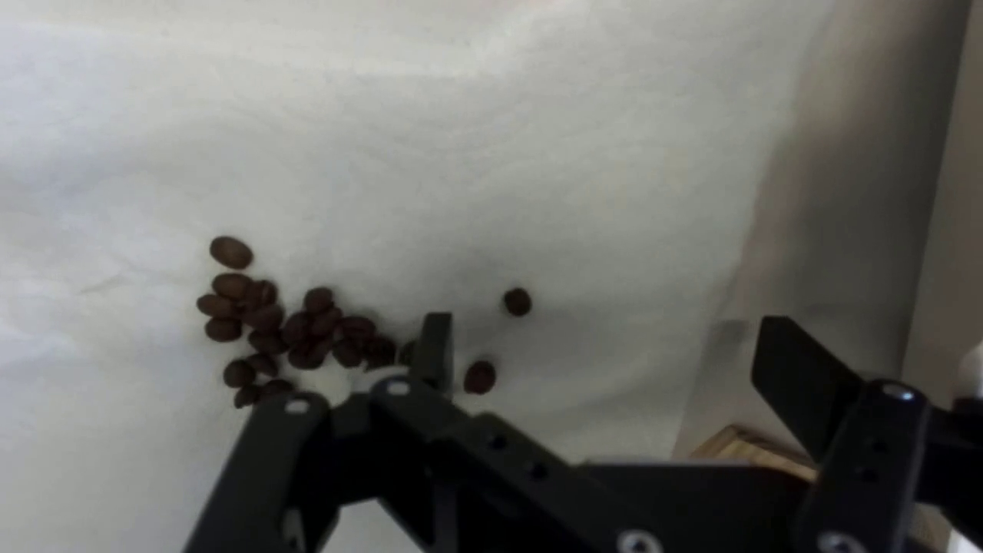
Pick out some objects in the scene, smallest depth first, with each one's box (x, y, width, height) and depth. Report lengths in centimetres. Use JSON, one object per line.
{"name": "brown coffee bean", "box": [210, 236, 43, 34], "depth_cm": 14.8}
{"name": "brown coffee bean", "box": [212, 273, 41, 28], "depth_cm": 15.2}
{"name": "brown coffee bean", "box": [243, 280, 35, 31], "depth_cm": 15.2}
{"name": "brown coffee bean", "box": [197, 294, 43, 25], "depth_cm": 15.3}
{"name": "brown coffee bean", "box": [242, 304, 42, 29], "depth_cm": 15.5}
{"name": "brown coffee bean", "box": [303, 287, 31, 26], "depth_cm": 15.5}
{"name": "brown coffee bean", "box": [310, 307, 33, 29], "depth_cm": 15.6}
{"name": "brown coffee bean", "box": [281, 311, 31, 35], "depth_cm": 15.6}
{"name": "brown coffee bean", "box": [204, 318, 38, 25], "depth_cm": 15.7}
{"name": "brown coffee bean", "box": [247, 331, 41, 25], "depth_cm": 15.9}
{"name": "brown coffee bean", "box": [339, 316, 37, 24], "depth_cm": 16.0}
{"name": "brown coffee bean", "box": [503, 288, 29, 28], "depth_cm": 16.2}
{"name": "brown coffee bean", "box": [244, 353, 35, 24], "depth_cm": 16.2}
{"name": "brown coffee bean", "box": [333, 339, 29, 29], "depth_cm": 16.2}
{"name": "brown coffee bean", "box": [223, 360, 33, 28], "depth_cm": 16.3}
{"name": "brown coffee bean", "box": [362, 336, 35, 34], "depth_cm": 16.4}
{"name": "brown coffee bean", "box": [233, 384, 28, 25], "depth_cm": 16.6}
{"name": "brown coffee bean", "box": [463, 361, 33, 34], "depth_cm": 16.9}

